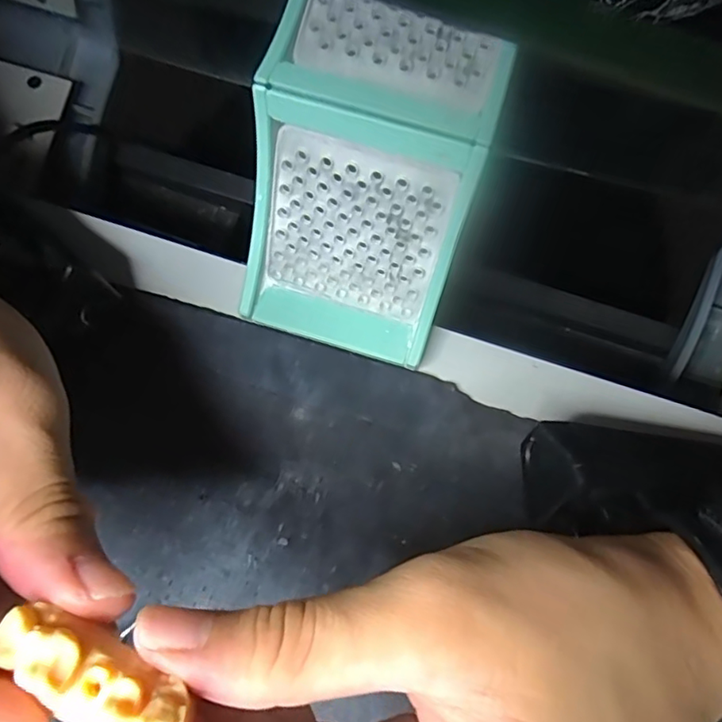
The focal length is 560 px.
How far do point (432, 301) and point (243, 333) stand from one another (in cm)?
7.7

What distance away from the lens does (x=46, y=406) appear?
0.440ft

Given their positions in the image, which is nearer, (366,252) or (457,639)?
(457,639)

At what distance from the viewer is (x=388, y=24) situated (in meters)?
0.180

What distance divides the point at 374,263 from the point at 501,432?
82mm

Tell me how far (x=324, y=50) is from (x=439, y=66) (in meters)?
0.037

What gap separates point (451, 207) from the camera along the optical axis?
0.190 metres

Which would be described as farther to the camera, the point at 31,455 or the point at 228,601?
the point at 228,601

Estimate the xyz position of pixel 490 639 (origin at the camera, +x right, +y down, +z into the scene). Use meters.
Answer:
(0.025, 0.053, 0.107)

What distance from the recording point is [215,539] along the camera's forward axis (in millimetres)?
213

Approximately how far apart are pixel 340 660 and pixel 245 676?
18mm

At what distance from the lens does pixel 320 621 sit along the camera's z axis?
111mm

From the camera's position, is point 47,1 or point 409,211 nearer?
point 409,211

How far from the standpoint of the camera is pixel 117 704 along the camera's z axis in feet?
0.313

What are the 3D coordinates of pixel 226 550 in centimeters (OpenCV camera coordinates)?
(-5.1, 7.2, 21.3)

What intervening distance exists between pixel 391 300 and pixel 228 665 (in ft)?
0.471

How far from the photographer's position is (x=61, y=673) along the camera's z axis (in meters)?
0.097

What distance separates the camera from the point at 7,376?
0.132 m

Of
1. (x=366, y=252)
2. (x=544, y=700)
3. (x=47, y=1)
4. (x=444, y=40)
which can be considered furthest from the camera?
(x=47, y=1)

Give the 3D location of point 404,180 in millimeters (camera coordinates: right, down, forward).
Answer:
(15, -61, 189)

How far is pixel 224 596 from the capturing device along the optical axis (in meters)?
0.210

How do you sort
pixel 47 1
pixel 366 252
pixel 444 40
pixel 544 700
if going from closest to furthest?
pixel 544 700, pixel 444 40, pixel 366 252, pixel 47 1

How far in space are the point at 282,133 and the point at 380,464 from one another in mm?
125
